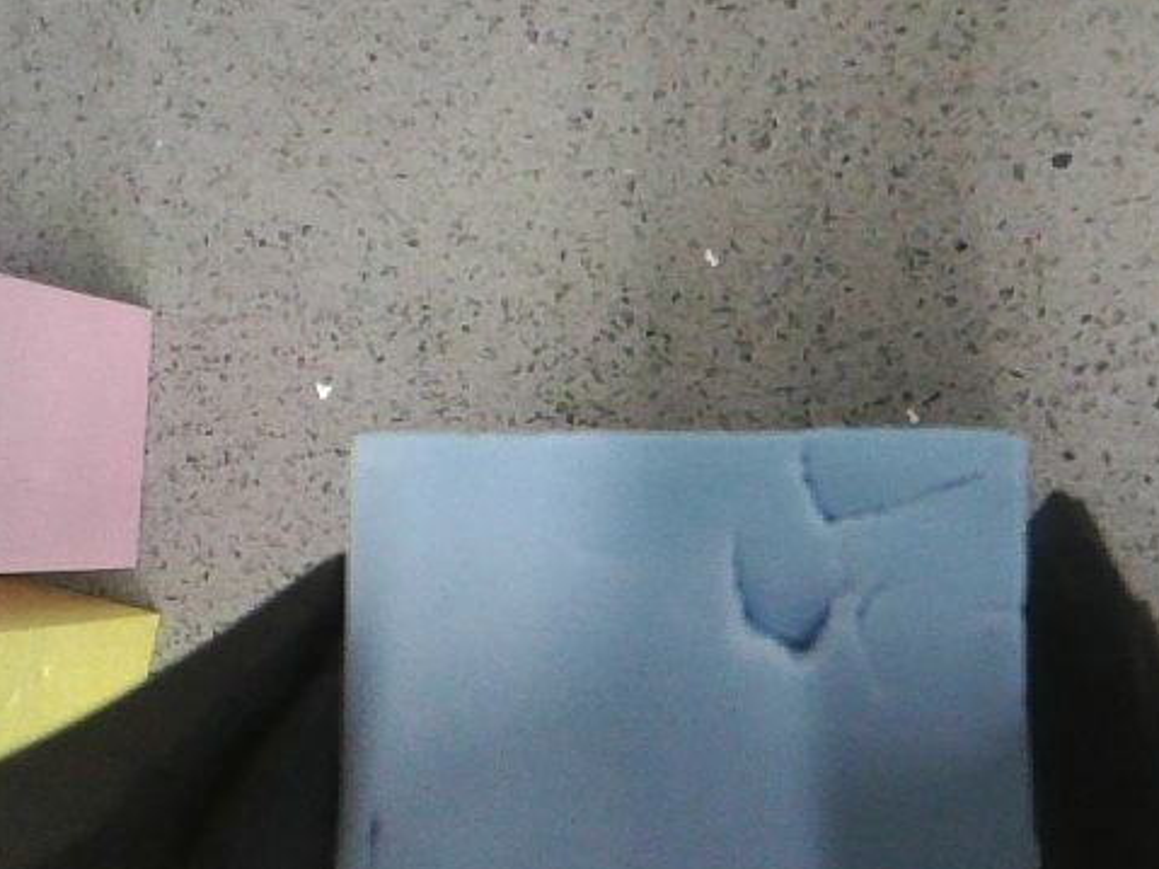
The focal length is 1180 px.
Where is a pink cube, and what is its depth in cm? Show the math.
Location: (52, 366)
Opposite edges: (52, 289), (52, 570)
Span in the image = 570 − 289 = 281 px
Physical span ≈ 5.8 cm
Depth = focal length × physical span / span in the image = 1180 × 5.8 / 281 = 24.4 cm
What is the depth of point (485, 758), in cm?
9.5
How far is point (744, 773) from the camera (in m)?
0.09
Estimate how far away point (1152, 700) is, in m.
0.09
